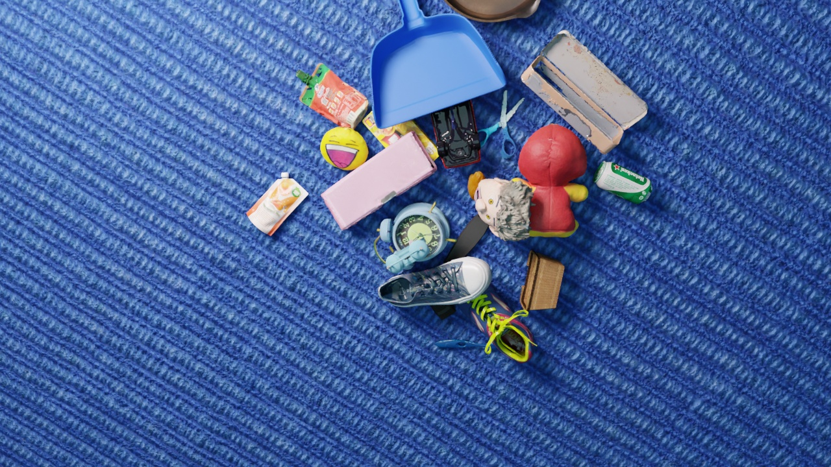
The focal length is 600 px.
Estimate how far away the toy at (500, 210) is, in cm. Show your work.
Edge pixels: (500, 178), (501, 239)
Actual size across the view ≈ 11.4 cm
Apparent size = √((501 − 500)² + (239 − 178)²) = 61 px
Distance = focal length × actual size ÷ apparent size = 600 × 11.4 ÷ 61 = 112.1 cm
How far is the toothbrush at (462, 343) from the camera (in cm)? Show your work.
Edge pixels: (434, 343), (485, 344)
Actual size across the view ≈ 10.5 cm
Apparent size = √((485 − 434)² + (344 − 343)²) = 51 px
Distance = focal length × actual size ÷ apparent size = 600 × 10.5 ÷ 51 = 123.5 cm
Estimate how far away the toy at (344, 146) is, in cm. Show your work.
Edge pixels: (319, 148), (368, 149)
Actual size across the view ≈ 9.5 cm
Apparent size = √((368 − 319)² + (149 − 148)²) = 49 px
Distance = focal length × actual size ÷ apparent size = 600 × 9.5 ÷ 49 = 116.3 cm
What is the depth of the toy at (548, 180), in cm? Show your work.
Edge pixels: (551, 123), (556, 237)
Actual size across the view ≈ 21.3 cm
Apparent size = √((556 − 551)² + (237 − 123)²) = 114 px
Distance = focal length × actual size ÷ apparent size = 600 × 21.3 ÷ 114 = 112.1 cm
